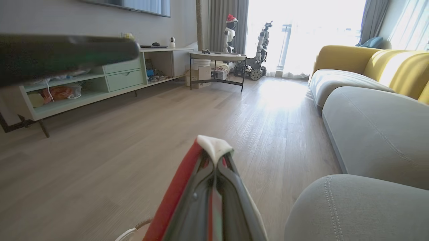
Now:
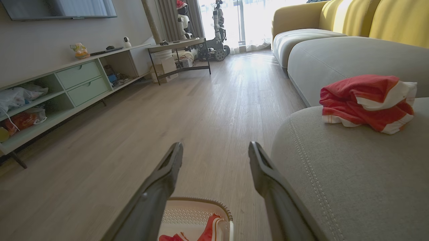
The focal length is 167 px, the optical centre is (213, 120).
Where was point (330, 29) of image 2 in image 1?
[376, 79]
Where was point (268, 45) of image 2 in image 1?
[306, 76]
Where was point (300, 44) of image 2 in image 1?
[343, 89]
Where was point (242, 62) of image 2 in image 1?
[276, 87]
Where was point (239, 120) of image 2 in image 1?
[261, 149]
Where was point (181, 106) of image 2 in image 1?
[206, 117]
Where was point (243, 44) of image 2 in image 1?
[281, 69]
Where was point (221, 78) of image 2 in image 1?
[251, 98]
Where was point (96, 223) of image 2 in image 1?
[97, 216]
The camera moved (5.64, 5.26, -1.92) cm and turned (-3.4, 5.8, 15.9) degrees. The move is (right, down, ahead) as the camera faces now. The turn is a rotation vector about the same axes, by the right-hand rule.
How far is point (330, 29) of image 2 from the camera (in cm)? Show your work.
Same point in image 1: (376, 79)
Lens distortion: too large to triangulate
Depth ≈ 188.4 cm
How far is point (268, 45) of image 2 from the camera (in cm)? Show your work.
Same point in image 1: (306, 76)
Lens distortion: small
Without the rotation = (306, 76) rotated by (3.4, -5.8, -15.9) degrees = (271, 46)
Parallax in x = 271 - 268 = 3 px, too small to triangulate
Depth ≈ 351.3 cm
